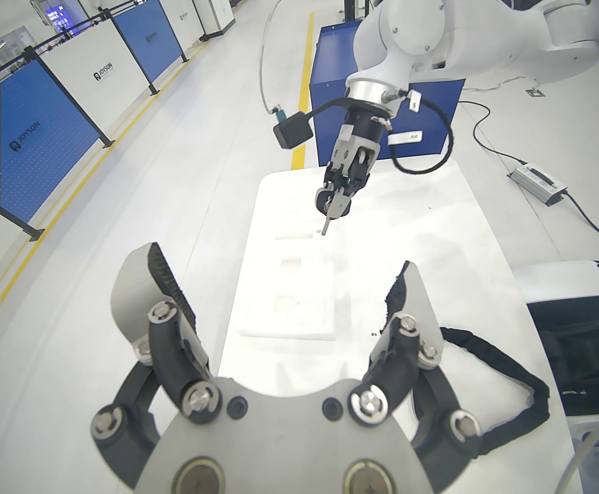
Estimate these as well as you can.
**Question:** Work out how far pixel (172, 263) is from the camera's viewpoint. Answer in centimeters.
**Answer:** 143.9 cm

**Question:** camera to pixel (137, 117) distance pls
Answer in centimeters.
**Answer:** 308.3 cm

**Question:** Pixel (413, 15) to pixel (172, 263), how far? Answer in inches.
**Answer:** 60.5 in

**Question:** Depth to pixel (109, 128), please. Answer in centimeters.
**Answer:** 286.1 cm

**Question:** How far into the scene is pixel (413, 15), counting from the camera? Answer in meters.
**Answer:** 0.218 m

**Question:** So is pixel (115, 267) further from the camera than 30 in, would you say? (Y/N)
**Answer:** Y

